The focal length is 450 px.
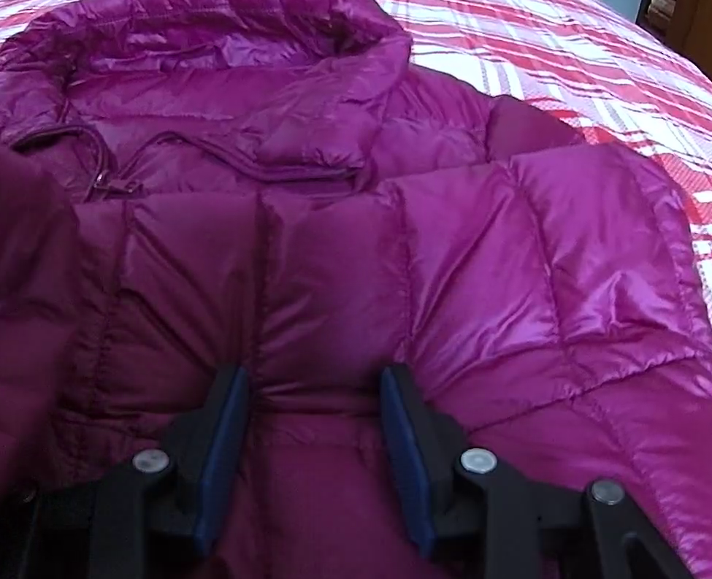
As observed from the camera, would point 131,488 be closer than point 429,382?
Yes

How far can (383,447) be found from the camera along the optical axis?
0.358 ft

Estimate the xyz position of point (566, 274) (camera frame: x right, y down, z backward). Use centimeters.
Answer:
(6.6, -0.4, -12.8)

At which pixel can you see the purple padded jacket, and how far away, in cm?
(466, 264), 13.2 cm

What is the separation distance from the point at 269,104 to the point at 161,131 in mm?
51

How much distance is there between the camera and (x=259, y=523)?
0.296 feet

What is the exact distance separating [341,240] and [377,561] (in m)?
0.089

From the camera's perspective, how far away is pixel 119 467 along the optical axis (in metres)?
0.069

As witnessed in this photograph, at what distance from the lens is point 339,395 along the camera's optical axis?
119mm

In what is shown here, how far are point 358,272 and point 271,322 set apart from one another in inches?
1.13

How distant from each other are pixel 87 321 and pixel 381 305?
0.082m

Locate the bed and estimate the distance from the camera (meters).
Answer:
(577, 8), 0.521 meters

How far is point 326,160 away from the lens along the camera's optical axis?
0.517ft

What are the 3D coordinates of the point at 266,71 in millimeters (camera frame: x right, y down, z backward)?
(-48, -121, -225)

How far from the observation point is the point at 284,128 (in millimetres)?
167

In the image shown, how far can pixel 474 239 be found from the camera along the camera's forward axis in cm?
13.5

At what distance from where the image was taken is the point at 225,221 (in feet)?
0.446

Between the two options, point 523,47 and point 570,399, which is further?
point 523,47

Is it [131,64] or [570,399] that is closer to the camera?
[570,399]
